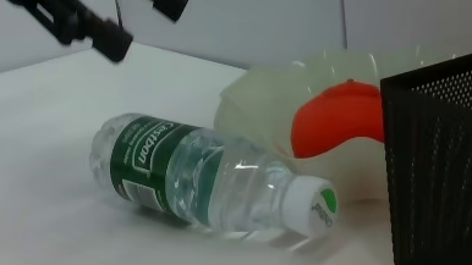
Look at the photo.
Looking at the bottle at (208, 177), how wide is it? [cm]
roughly 5.6 centimeters
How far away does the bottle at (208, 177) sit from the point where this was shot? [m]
roughly 0.440 meters
